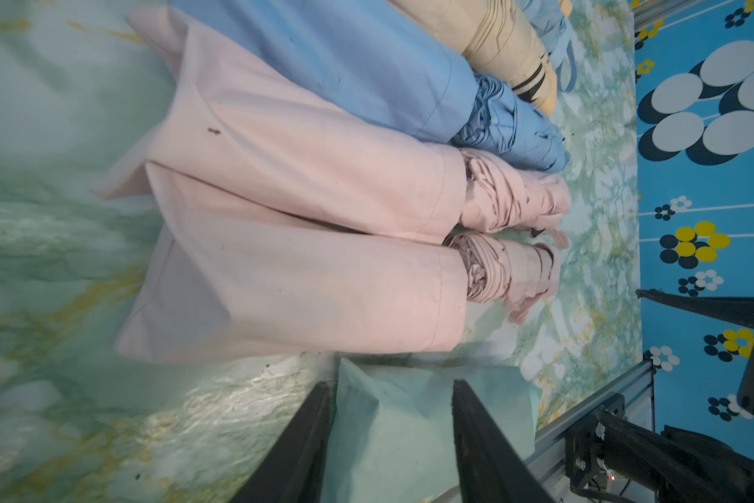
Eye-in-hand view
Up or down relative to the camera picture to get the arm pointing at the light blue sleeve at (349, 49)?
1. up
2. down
1
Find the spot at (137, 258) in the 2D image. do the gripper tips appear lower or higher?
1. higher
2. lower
2
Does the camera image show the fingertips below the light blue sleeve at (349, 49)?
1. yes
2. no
1
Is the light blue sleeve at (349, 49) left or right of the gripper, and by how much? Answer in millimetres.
left: 19 mm
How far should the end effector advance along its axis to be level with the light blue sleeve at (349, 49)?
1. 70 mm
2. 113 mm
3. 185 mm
2
